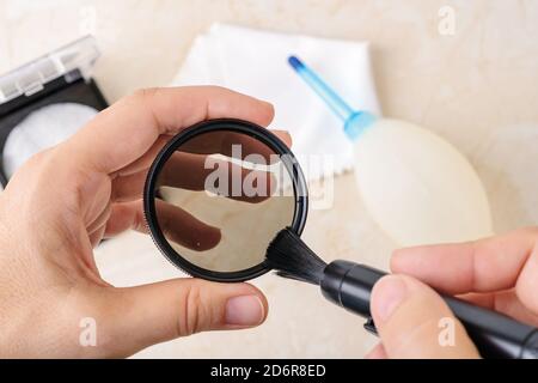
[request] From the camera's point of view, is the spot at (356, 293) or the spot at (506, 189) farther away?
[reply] the spot at (506, 189)
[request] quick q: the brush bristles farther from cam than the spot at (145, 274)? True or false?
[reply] false
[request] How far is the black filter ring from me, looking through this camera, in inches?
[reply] about 14.4 inches
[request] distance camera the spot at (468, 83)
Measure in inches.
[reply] about 18.0 inches
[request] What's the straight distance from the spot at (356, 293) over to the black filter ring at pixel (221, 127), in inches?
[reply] about 3.4 inches
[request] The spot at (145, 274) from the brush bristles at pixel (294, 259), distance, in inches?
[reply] about 4.8 inches
